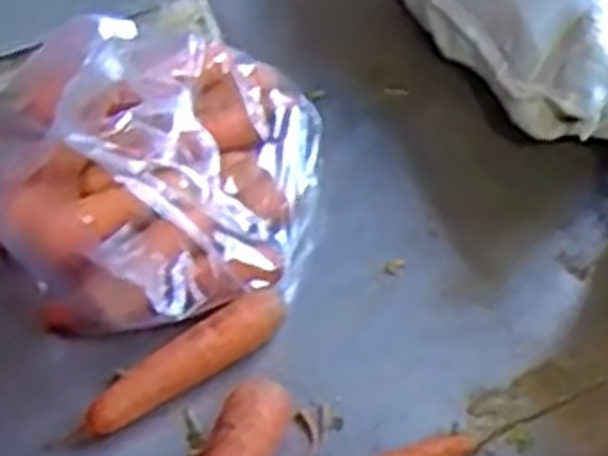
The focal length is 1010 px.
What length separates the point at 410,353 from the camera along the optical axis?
756 mm

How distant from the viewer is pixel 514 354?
75.7 cm

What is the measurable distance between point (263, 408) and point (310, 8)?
500 millimetres

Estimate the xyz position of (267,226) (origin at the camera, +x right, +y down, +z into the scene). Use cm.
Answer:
(-2.8, -0.1, 77.1)

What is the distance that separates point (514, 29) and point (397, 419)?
0.320m

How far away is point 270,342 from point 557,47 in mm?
314

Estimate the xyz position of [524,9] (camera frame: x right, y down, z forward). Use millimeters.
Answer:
(173, -171, 792)

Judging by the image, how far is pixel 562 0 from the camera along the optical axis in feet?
2.558

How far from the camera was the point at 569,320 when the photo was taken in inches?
29.86

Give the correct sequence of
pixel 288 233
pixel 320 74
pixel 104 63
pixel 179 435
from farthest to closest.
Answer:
pixel 320 74, pixel 288 233, pixel 179 435, pixel 104 63

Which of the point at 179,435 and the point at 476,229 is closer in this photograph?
the point at 179,435

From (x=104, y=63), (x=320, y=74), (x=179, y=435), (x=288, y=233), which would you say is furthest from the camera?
(x=320, y=74)

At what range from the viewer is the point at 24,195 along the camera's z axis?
764mm

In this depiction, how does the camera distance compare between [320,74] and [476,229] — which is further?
[320,74]

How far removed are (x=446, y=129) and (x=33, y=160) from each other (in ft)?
1.318

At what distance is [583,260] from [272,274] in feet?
0.814

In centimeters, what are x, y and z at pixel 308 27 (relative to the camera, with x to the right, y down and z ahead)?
(0.4, -20.1, 101.1)

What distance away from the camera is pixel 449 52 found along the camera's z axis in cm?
92.8

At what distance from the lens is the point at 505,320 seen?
0.776 metres

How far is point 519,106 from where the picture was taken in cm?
80.0

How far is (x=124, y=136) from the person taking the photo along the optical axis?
694 millimetres

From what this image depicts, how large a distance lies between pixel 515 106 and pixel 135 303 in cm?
33.8

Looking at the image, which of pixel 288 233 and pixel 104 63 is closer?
pixel 104 63
